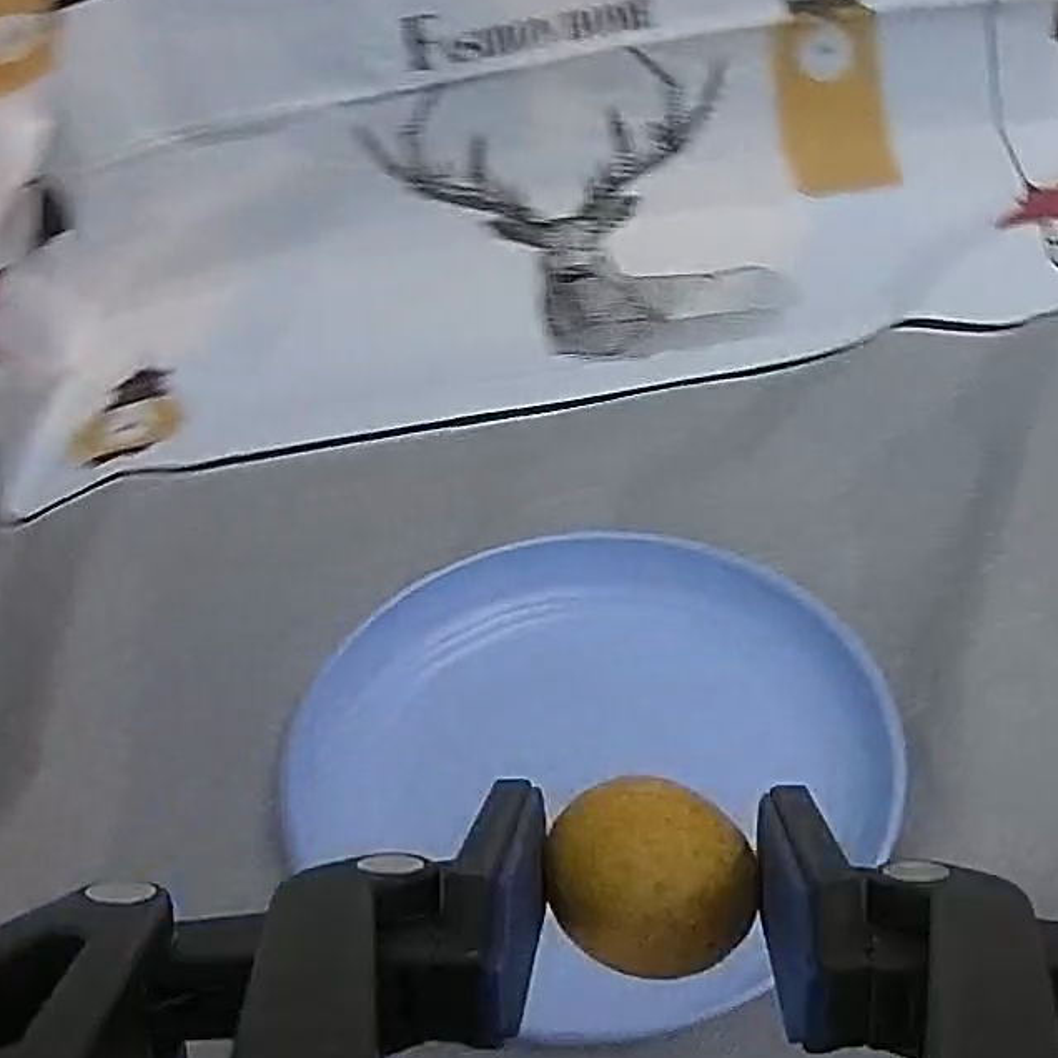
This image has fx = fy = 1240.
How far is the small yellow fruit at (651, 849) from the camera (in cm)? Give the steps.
Physical span ~ 2.3 cm
Edges: (651, 777), (651, 977)
Span in pixels = 977 - 777 = 200 px
Depth = focal length * physical span / span in pixels = 1240 * 2.3 / 200 = 14.3 cm
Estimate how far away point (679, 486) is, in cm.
50.9
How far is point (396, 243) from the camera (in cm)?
63.4
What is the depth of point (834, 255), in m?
0.618
